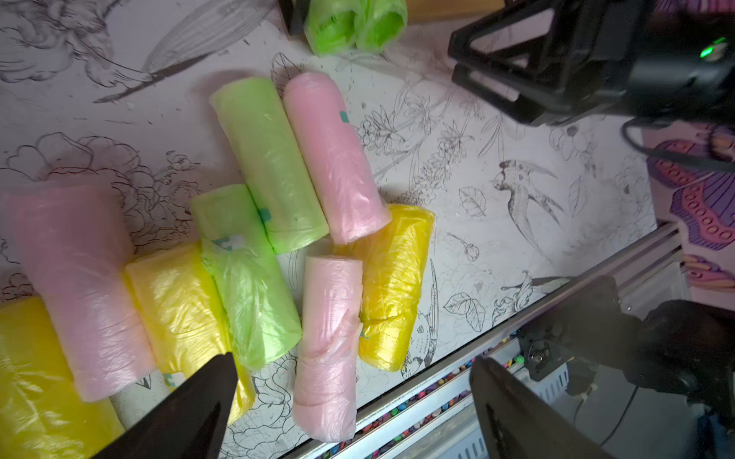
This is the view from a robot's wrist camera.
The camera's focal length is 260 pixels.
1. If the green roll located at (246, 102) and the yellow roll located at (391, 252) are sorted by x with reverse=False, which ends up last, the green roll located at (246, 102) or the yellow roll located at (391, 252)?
The yellow roll.
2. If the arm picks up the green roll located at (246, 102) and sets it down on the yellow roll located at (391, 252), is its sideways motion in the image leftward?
No.
